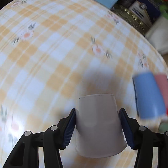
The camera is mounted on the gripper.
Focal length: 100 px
| the checked desk at (x=39, y=56) depth from viewpoint | 16.3 centimeters |
| the pale grey cup at (x=98, y=126) distance to camera | 8.7 centimeters |
| farther from lens, pixel (x=145, y=43) or pixel (x=99, y=91) | pixel (x=145, y=43) |
